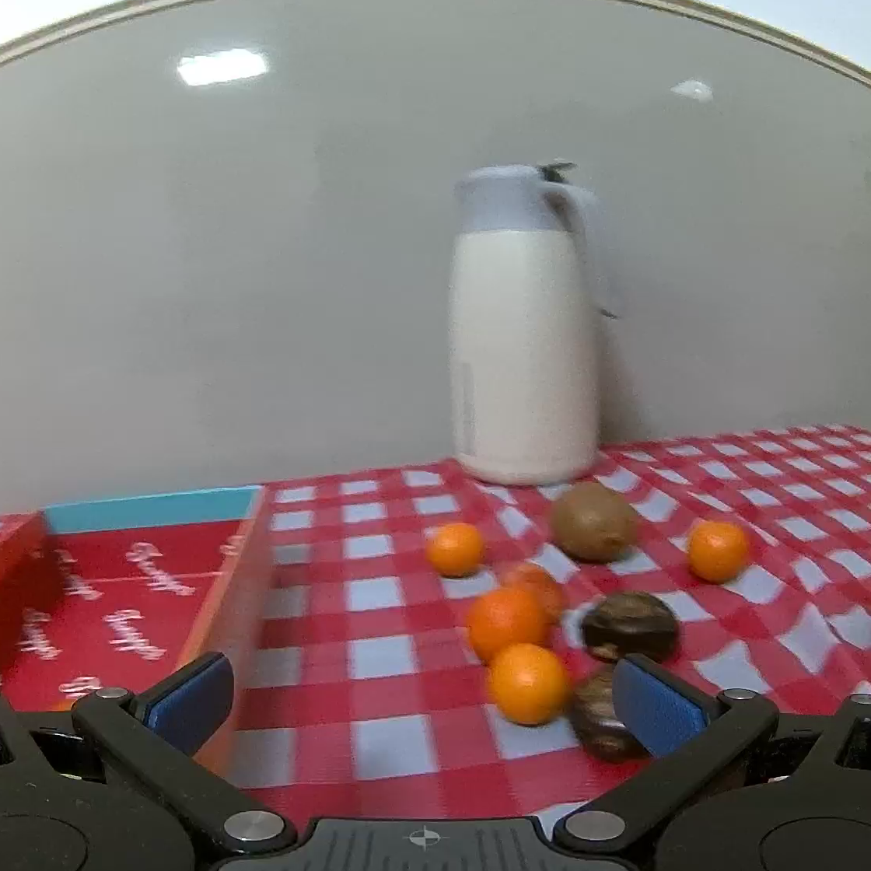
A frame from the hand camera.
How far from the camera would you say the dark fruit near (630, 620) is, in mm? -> approx. 238 millimetres
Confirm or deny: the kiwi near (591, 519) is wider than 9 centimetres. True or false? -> false
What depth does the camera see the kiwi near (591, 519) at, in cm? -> approx. 33 centimetres
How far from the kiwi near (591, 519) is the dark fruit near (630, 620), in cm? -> approx. 10 centimetres
